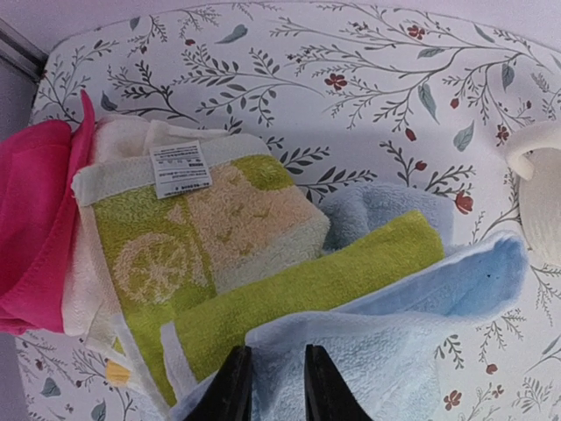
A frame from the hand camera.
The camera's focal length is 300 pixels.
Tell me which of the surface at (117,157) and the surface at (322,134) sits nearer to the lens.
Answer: The surface at (117,157)
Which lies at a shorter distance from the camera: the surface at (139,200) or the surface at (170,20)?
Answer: The surface at (139,200)
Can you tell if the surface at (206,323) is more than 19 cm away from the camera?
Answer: No
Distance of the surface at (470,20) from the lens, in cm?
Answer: 20.3 cm
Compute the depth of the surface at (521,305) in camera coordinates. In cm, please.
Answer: 17.1 cm
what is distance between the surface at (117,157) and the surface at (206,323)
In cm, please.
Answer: 10.6 cm
